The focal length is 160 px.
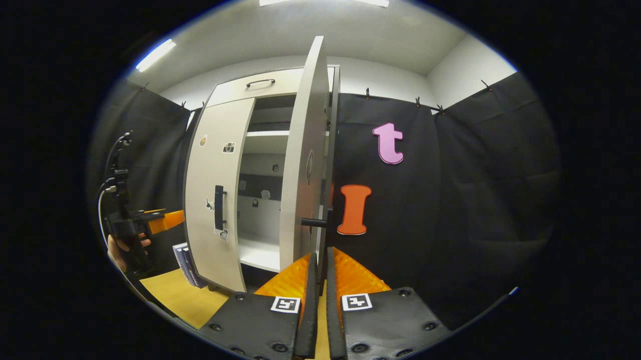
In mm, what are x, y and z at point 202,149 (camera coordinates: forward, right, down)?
(404, -386, -126)

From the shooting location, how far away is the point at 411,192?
767 mm

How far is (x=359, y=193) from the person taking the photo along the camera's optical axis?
0.802 m

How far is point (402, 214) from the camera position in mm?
764

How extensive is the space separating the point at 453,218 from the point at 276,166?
3.196ft

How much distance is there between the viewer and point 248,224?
0.713m

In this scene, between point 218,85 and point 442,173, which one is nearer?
point 218,85

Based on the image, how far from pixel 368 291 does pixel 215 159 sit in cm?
51.0

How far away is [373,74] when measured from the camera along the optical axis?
4.061ft

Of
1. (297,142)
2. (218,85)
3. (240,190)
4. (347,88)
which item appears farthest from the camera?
(347,88)

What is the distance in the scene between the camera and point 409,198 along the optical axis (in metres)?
0.766

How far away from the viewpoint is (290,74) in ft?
1.325

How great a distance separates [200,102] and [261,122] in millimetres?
1361

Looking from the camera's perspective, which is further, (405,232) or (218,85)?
(405,232)

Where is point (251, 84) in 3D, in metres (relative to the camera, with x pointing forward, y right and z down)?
(0.420, -0.245, -0.398)

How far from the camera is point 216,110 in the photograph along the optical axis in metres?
0.413

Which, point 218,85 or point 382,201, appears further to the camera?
point 382,201

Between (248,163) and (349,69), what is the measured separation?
1.528 m

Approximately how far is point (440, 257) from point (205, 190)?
1.147 meters

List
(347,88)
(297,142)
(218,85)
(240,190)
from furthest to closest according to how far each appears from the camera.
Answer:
(347,88) > (240,190) > (218,85) > (297,142)

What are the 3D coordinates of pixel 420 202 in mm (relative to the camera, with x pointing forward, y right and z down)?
(751, 542, 116)

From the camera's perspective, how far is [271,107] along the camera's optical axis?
49.3 centimetres

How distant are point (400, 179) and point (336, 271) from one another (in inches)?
31.86
